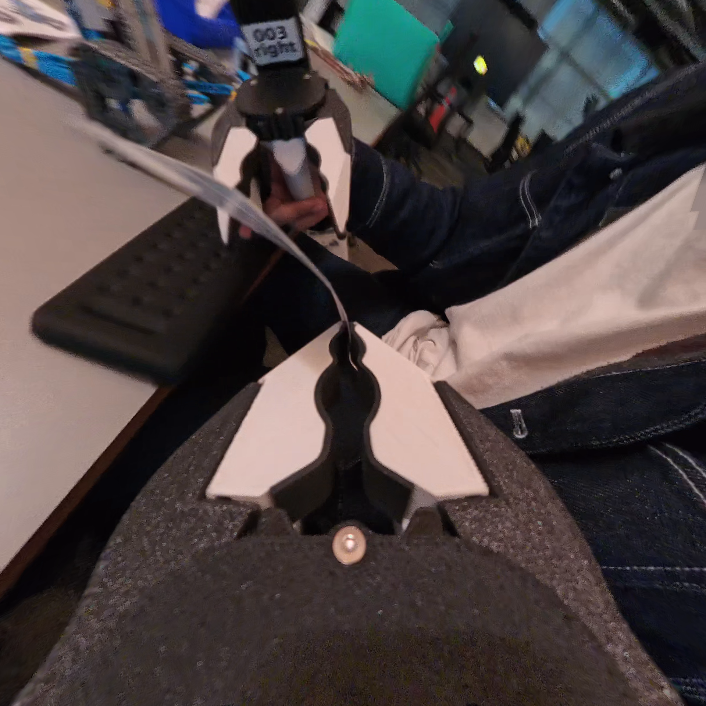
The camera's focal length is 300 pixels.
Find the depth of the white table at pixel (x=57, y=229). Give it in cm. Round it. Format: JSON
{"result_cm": 25}
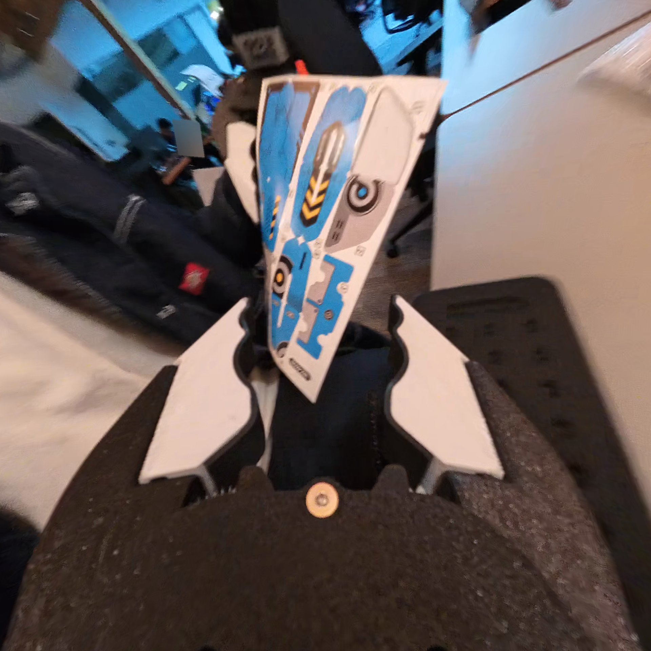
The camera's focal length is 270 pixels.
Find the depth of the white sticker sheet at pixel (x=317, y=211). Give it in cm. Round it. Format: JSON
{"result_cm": 15}
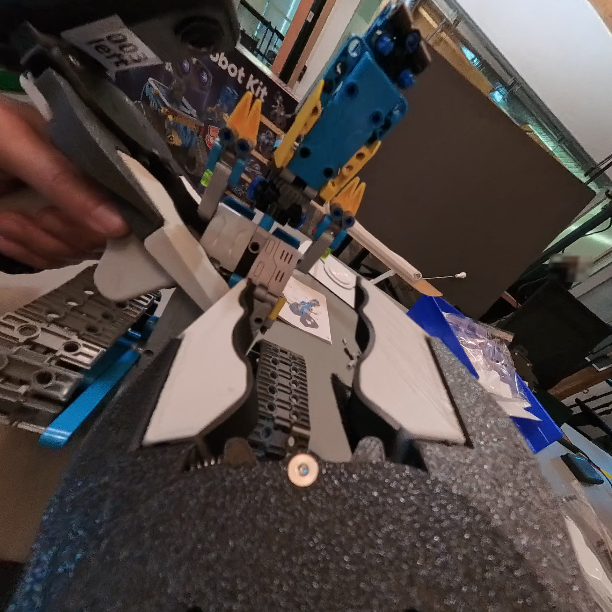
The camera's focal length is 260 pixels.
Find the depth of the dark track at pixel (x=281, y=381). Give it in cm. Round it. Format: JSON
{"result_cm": 17}
